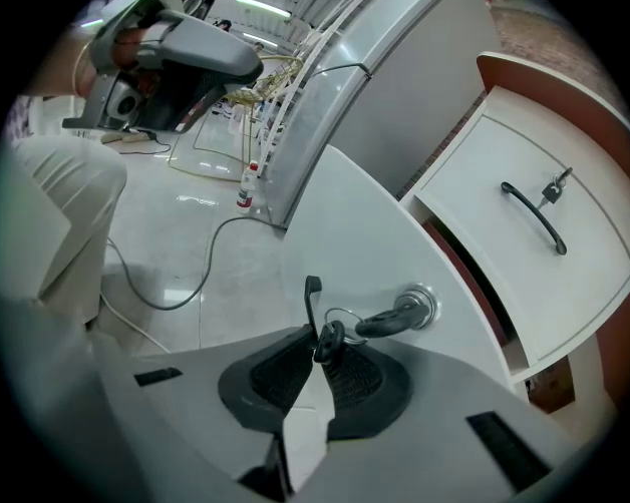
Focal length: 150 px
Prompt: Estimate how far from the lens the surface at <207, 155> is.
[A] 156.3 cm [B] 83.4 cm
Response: [B] 83.4 cm

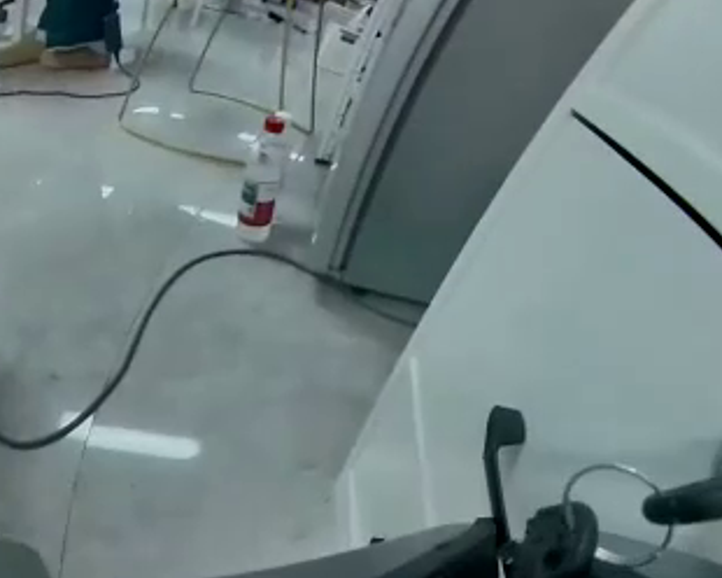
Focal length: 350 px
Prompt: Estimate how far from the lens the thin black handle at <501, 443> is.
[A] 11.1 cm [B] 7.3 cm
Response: [A] 11.1 cm

